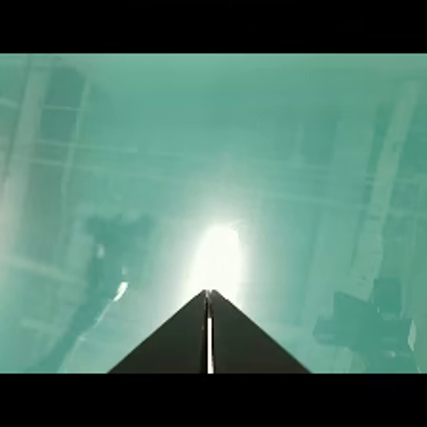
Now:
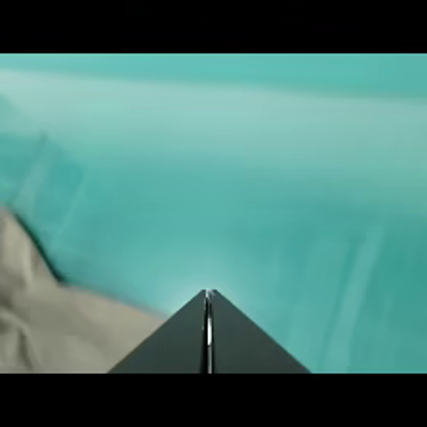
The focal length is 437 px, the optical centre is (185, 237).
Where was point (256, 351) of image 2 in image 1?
on the gripper
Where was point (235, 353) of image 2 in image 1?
on the gripper
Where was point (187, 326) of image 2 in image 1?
on the gripper
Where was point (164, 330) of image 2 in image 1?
on the gripper
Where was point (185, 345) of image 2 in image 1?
on the gripper
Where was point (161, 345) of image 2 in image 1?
on the gripper
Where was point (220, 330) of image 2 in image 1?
on the gripper
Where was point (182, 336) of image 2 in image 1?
on the gripper
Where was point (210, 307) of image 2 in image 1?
on the gripper
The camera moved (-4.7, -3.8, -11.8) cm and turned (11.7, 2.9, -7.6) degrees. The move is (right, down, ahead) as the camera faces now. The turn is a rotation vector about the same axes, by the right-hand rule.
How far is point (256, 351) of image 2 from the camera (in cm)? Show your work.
Same point in image 1: it moves with the camera, so can't triangulate
Depth by eye ≈ 11.3 cm
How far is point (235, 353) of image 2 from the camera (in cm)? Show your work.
Same point in image 1: it moves with the camera, so can't triangulate
Depth by eye ≈ 11.3 cm
